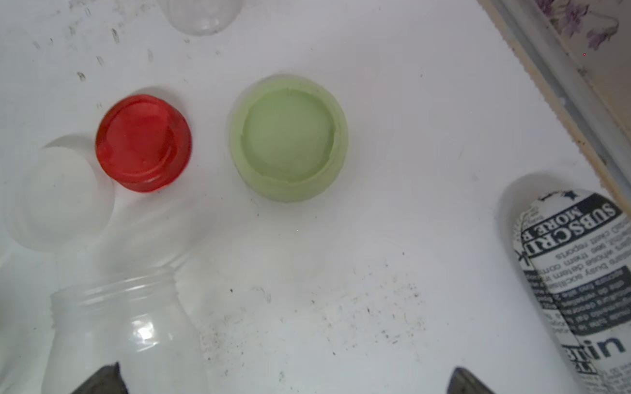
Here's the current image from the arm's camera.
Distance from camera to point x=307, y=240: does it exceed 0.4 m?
no
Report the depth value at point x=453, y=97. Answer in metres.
0.248 m
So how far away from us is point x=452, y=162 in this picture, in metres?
0.236 m
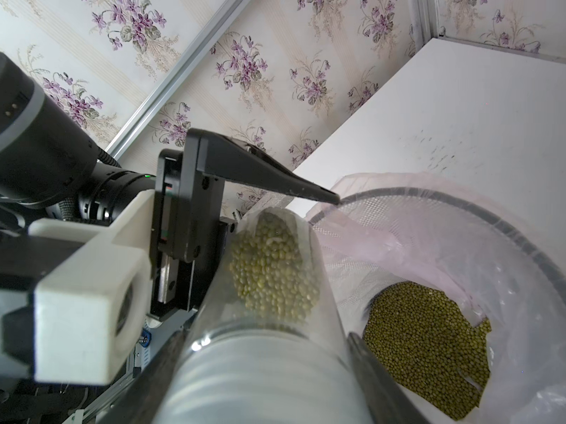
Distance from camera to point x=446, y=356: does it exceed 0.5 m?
no
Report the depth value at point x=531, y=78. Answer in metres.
0.488 m
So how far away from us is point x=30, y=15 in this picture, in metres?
0.367 m
